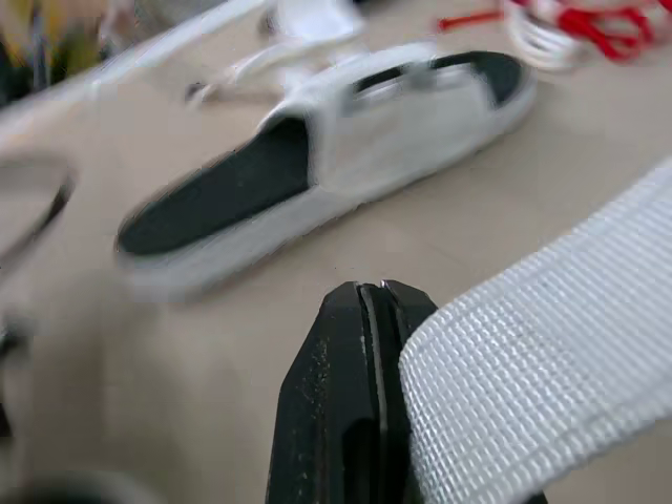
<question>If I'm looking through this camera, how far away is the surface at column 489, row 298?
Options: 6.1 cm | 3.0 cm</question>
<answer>6.1 cm</answer>
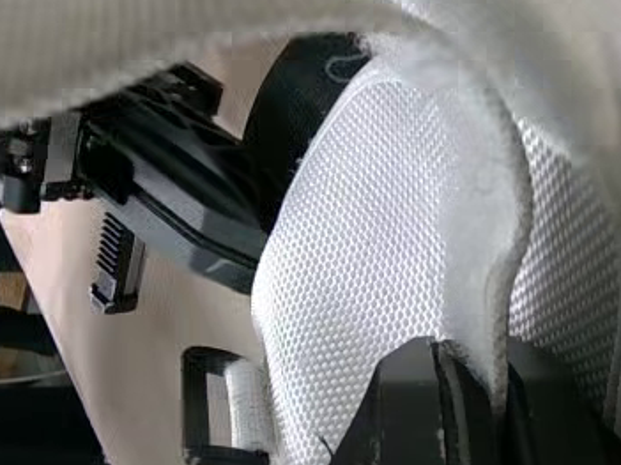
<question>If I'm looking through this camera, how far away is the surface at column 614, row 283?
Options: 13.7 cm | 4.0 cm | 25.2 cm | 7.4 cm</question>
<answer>7.4 cm</answer>
